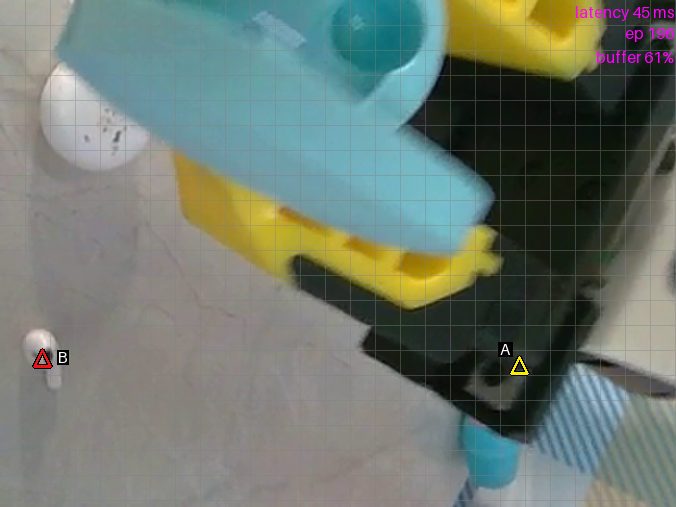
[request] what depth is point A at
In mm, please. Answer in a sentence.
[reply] The range from the camera to point A is 158 mm.
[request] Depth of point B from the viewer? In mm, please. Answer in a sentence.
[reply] In this image, the depth of point B is roughly 319 mm.
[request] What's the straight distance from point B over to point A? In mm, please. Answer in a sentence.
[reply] The straight-line distance between point B and point A is 226 mm.
